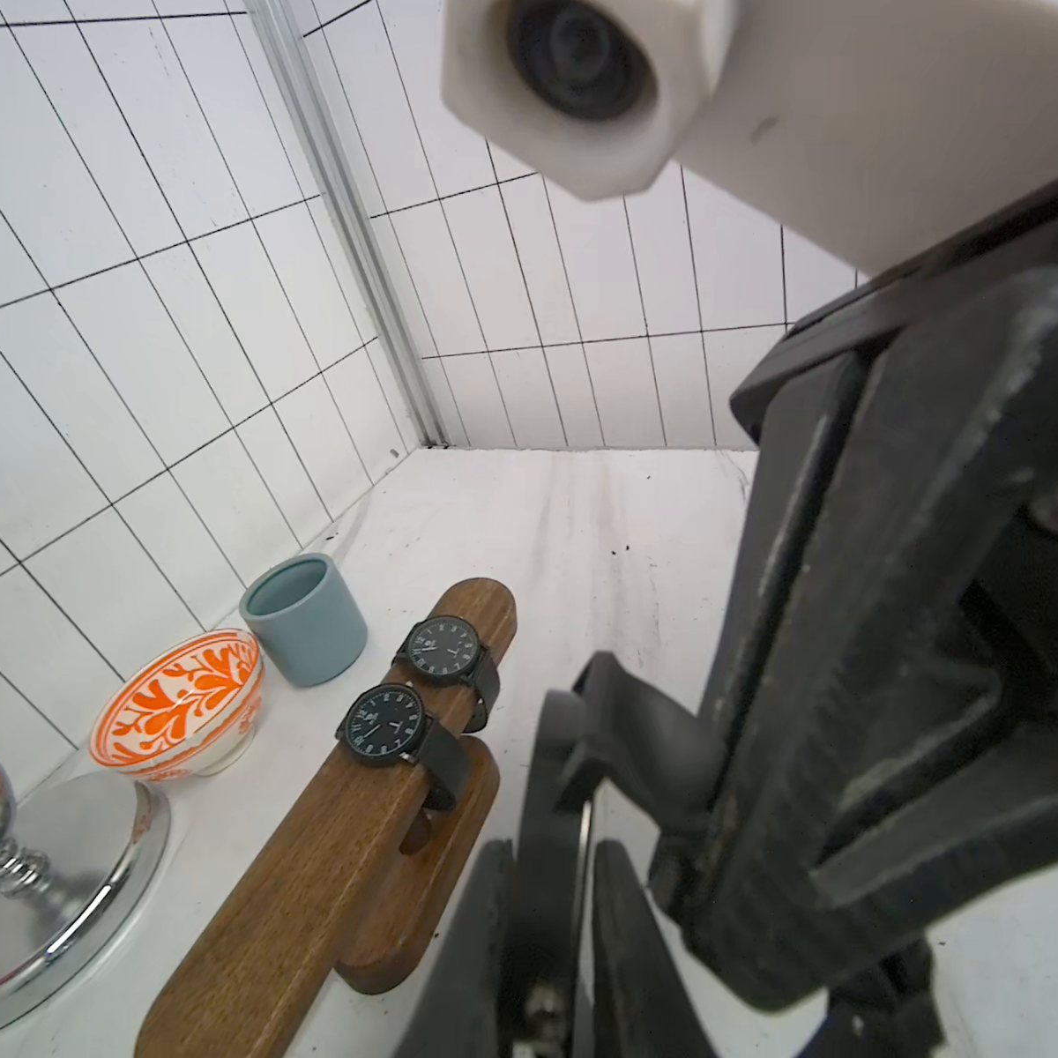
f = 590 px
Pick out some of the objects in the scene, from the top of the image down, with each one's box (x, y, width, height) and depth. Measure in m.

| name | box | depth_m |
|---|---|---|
| blue ceramic cup | [239, 553, 129, 134] | 0.436 |
| wooden watch stand | [134, 578, 383, 480] | 0.240 |
| orange patterned bowl | [89, 630, 175, 150] | 0.423 |

